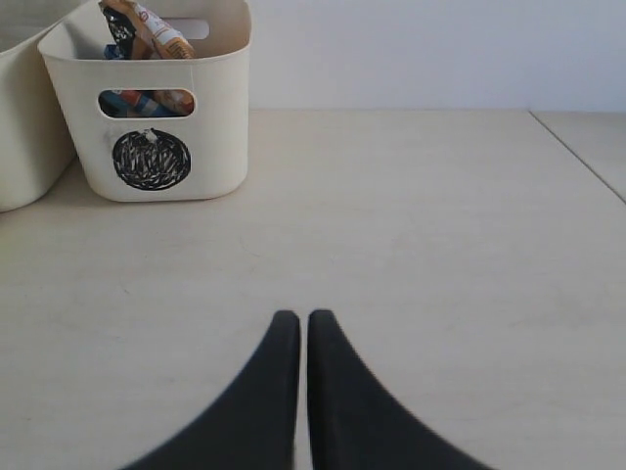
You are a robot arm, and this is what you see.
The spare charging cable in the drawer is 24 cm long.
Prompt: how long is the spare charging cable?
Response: The spare charging cable is 24 cm long.

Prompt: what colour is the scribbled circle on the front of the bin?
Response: The scribbled circle is black.

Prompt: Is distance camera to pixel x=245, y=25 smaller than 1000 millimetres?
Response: Yes.

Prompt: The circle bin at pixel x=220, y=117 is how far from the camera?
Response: Close to 427 millimetres.

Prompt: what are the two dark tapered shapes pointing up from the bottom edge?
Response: They are the gripper's fingers.

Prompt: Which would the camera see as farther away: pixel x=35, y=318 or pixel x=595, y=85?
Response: The farther one is pixel x=595, y=85.

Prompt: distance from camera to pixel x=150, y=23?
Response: 460 millimetres or so.

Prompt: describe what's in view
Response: A cream bin with colourful wrapped packets sits at the back left of a pale, mostly empty surface, with part of another cream container beside it and two dark gripper fingers at the bottom.

